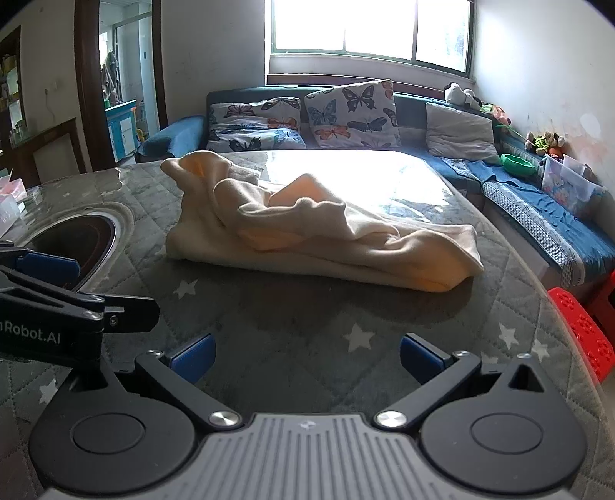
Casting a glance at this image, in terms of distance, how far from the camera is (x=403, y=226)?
29.7 centimetres

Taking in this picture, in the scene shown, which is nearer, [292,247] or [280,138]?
[292,247]

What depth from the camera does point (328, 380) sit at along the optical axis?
17.8 cm

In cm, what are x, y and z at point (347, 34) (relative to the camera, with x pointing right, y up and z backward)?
(37.9, 217.9, -201.3)

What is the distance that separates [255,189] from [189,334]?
132 millimetres

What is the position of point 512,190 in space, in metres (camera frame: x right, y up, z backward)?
(1.156, 0.430, -1.264)

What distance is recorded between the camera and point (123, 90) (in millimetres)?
2846

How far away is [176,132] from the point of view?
130.0cm

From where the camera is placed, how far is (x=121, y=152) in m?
2.56

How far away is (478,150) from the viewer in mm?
1640

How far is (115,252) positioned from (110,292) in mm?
67

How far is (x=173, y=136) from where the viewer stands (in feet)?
4.05

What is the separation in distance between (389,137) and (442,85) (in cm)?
131.5

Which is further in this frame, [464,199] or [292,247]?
[464,199]

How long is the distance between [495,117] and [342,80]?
1305 millimetres

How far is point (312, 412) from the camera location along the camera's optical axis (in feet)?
0.52
